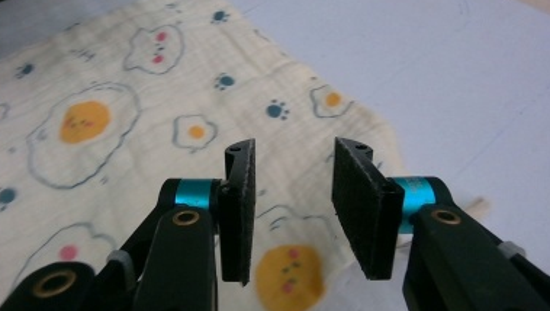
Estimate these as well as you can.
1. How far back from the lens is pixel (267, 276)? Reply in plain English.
Judging by eye, pixel (267, 276) is 152 mm from the camera.
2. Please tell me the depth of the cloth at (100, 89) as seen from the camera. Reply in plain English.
Looking through the camera, the cloth at (100, 89) is about 228 mm away.
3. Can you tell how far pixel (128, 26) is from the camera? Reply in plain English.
The camera is separated from pixel (128, 26) by 269 mm.
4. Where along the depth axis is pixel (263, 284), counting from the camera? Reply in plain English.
In camera coordinates, pixel (263, 284) has a depth of 150 mm.
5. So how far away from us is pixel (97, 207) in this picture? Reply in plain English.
The distance between the camera and pixel (97, 207) comes out to 176 mm.
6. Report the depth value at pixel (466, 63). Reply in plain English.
The scene depth at pixel (466, 63) is 224 mm.
